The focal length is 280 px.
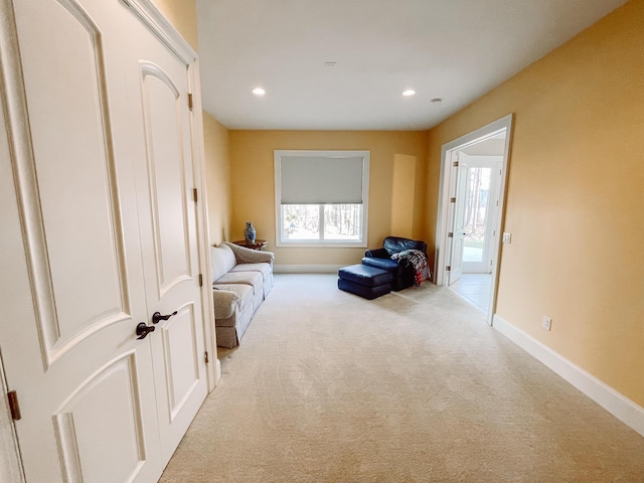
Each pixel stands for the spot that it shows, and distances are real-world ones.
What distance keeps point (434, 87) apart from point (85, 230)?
346 cm

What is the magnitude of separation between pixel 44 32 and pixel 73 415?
1220 mm

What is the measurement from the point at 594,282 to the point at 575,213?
547 millimetres

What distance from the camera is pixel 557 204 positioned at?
2.37 meters

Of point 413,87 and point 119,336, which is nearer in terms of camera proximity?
point 119,336

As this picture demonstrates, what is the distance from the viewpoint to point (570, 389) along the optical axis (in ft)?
7.09

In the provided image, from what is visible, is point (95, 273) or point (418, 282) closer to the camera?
point (95, 273)

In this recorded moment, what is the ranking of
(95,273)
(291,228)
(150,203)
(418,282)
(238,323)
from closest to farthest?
(95,273) < (150,203) < (238,323) < (418,282) < (291,228)

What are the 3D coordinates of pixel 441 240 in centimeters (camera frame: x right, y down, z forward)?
(201, -1, 466)

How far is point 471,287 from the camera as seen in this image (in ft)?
15.4

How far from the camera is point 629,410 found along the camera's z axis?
182cm

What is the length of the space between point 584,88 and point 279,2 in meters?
2.34

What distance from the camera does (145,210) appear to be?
4.28 feet

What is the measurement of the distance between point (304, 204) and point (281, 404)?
3914 mm

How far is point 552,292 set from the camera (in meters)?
2.43

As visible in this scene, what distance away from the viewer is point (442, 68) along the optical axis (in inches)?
106

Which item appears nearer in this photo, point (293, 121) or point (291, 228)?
point (293, 121)

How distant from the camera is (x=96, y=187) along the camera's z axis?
3.36 ft

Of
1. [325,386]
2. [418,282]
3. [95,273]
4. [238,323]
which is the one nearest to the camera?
[95,273]

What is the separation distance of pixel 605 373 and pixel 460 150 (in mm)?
3412

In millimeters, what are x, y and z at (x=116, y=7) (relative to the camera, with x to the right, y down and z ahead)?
(-831, -945, 1115)

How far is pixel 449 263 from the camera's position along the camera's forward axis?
4.73m

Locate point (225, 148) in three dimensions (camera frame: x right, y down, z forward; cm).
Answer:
(-173, -168, 498)
